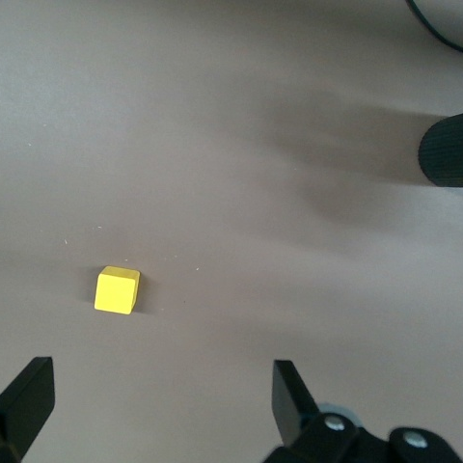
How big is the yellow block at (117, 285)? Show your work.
Actual size ≈ 6.0 cm
Edges: (113, 312), (120, 268)
Size in the image = √((120 − 113)² + (312 − 268)²) = 45 px
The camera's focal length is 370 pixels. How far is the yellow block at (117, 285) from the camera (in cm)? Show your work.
Depth = focal length × actual size ÷ size in the image = 370 × 6.0 ÷ 45 = 49.3 cm
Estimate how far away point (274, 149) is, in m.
0.513
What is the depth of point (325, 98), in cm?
50.2
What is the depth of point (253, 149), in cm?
51.4
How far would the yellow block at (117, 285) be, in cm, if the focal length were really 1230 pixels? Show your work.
Depth = focal length × actual size ÷ size in the image = 1230 × 6.0 ÷ 45 = 164.0 cm
